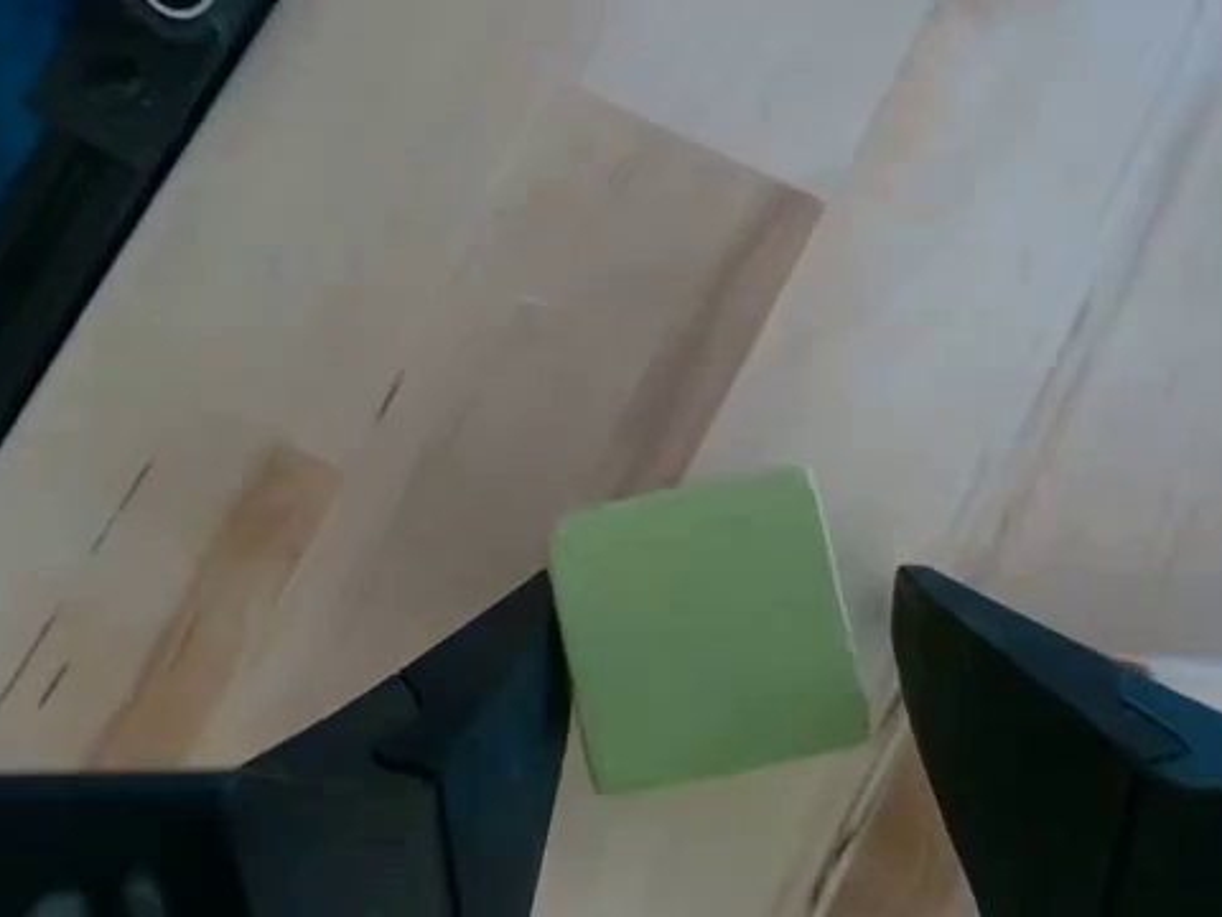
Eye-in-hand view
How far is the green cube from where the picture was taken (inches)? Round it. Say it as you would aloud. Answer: Three inches.
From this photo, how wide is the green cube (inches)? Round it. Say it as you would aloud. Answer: One inch.
